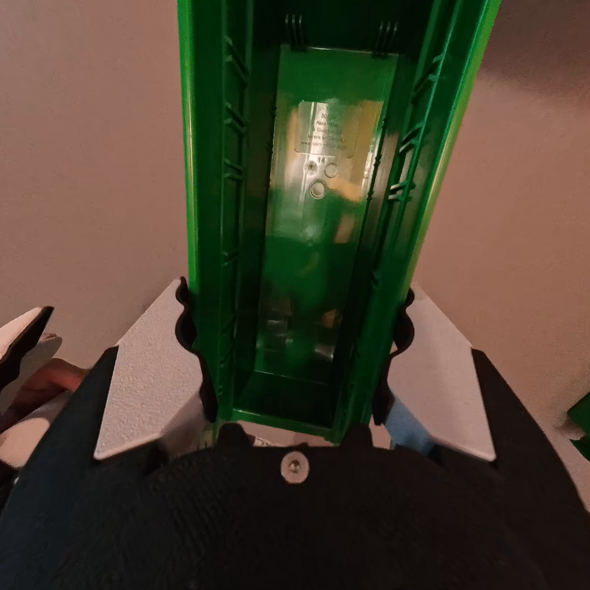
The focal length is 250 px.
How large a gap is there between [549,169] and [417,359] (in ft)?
0.85

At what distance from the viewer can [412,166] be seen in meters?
0.11

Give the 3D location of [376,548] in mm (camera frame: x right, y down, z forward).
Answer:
(13, 41, 40)

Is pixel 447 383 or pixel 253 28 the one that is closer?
pixel 447 383

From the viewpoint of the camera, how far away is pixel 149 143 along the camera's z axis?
0.25m

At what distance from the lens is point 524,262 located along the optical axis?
24.8cm

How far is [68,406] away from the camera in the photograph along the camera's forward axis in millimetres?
65

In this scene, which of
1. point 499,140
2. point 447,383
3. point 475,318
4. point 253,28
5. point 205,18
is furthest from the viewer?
point 475,318

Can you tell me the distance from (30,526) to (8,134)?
40.1cm

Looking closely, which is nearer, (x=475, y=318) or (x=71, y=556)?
(x=71, y=556)

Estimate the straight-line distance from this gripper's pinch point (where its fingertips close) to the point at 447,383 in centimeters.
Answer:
10.1

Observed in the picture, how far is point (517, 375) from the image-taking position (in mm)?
302

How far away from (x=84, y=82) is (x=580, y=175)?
0.46 meters

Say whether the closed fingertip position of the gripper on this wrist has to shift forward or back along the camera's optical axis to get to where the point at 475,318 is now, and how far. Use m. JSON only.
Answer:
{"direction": "forward", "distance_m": 0.127}

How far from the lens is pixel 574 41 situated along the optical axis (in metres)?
0.18

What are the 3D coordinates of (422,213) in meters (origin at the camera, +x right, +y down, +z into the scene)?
(0.052, -0.033, 0.101)

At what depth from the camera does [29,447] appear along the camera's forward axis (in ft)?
0.53

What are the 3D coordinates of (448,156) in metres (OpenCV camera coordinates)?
(0.058, -0.052, 0.094)

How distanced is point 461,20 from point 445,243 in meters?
0.19

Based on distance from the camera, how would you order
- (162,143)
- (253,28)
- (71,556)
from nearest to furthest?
(71,556) < (253,28) < (162,143)

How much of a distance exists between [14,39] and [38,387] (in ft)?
1.03

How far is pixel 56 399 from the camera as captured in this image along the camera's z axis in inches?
7.57

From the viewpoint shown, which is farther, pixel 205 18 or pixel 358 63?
pixel 358 63

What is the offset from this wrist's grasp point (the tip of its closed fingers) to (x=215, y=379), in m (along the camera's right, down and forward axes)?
(-0.052, 0.070, 0.011)

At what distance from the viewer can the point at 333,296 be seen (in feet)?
0.67

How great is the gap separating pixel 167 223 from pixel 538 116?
0.36 meters

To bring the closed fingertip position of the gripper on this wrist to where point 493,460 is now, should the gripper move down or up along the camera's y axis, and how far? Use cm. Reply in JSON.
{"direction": "down", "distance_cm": 5.1}
